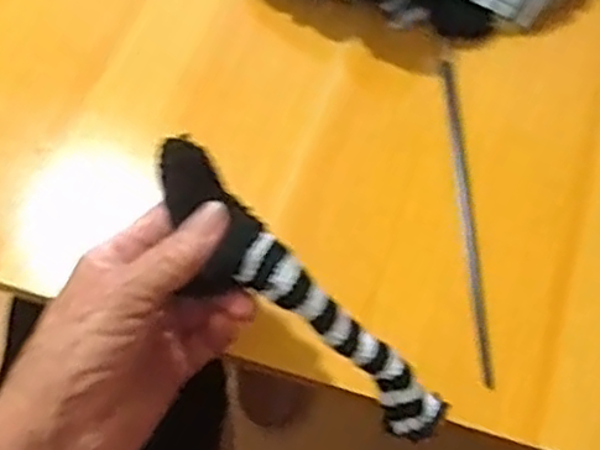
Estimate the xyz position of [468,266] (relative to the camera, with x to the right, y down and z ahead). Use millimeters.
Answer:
(88, 22, 426)

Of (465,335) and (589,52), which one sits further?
(589,52)

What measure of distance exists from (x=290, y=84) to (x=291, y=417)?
0.488m

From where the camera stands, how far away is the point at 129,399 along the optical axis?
0.343 m

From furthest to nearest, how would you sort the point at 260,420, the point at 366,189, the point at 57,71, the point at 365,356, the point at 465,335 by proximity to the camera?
the point at 260,420 → the point at 57,71 → the point at 366,189 → the point at 465,335 → the point at 365,356

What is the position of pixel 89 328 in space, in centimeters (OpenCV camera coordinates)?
(-8.3, 4.1, 32.6)

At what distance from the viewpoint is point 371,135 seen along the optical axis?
0.474 meters

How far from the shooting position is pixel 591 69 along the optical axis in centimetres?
48.8

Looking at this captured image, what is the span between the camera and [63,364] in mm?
320

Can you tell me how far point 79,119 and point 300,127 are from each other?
0.132 metres

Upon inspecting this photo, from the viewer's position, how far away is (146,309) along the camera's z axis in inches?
13.11

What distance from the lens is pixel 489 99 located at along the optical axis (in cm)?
47.6

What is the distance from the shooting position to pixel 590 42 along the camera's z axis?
500 millimetres

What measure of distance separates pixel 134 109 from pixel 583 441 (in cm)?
30.9

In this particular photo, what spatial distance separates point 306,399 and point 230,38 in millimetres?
488

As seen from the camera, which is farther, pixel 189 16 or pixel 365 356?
pixel 189 16

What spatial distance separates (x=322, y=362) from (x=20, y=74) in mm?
263

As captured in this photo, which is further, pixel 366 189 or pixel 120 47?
pixel 120 47

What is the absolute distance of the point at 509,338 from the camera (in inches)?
16.01

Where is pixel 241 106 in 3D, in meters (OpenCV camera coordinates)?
(-0.034, -0.070, 0.488)

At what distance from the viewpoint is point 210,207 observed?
359mm

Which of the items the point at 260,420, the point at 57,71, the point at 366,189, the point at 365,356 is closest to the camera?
the point at 365,356

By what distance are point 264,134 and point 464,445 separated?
1.581ft
